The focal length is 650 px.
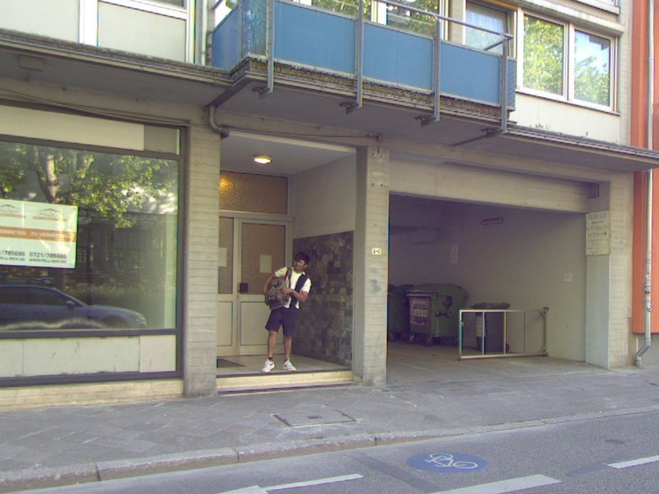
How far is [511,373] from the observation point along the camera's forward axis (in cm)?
1032

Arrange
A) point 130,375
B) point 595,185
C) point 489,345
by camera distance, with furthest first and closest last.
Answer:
point 489,345
point 595,185
point 130,375

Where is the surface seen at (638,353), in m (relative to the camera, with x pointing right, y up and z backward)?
(5.99, -1.98, -12.23)

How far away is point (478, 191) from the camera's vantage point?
11.2 m

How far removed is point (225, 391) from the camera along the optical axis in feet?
27.4

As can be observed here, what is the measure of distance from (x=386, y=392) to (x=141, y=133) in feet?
14.6

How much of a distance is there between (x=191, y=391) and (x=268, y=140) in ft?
11.5

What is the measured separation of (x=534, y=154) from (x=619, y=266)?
2.87 m

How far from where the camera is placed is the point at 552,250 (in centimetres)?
1323

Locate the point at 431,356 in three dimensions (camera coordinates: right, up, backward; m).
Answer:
(1.90, -1.97, -11.94)

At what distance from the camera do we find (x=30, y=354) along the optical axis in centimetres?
749

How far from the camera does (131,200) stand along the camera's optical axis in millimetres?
11101

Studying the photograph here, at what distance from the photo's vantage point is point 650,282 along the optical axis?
12.2 metres

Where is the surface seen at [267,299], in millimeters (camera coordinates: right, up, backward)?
(-858, -706, -9092)

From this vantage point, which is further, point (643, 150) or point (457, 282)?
point (457, 282)

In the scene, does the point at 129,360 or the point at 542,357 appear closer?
the point at 129,360

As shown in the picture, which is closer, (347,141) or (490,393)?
(490,393)

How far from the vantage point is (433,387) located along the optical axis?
9.11m

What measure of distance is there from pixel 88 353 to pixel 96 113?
8.91 feet

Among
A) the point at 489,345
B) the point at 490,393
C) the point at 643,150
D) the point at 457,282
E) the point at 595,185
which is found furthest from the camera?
the point at 457,282

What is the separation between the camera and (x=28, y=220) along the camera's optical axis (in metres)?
7.58

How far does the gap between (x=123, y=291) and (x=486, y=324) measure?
7.54m

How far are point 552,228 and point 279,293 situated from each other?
6.79 metres
